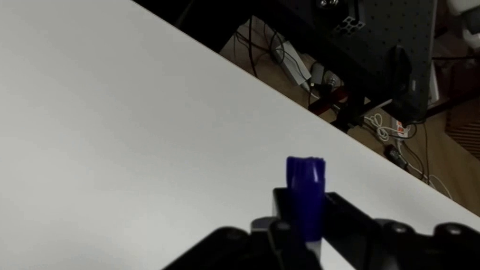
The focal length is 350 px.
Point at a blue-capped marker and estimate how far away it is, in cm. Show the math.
Location: (305, 169)
Endpoints: (291, 207), (322, 208)
Size in the image = √((322 − 291)² + (208 − 207)²) = 31 px
Real size ≈ 1.4 cm
Distance from the camera = focal length × real size ÷ size in the image = 350 × 1.4 ÷ 31 = 15.8 cm
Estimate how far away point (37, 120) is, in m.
0.316
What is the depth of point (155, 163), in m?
0.361
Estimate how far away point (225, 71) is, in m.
0.434
